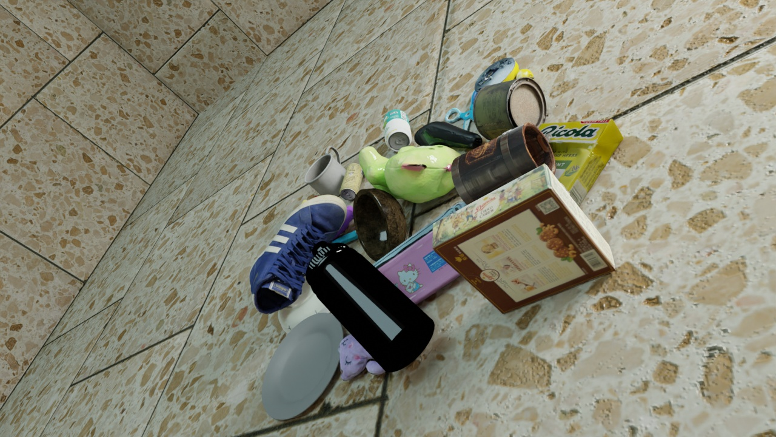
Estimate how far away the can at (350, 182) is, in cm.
116.7
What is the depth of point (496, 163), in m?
0.687
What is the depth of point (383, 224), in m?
0.884
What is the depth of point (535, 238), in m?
0.592
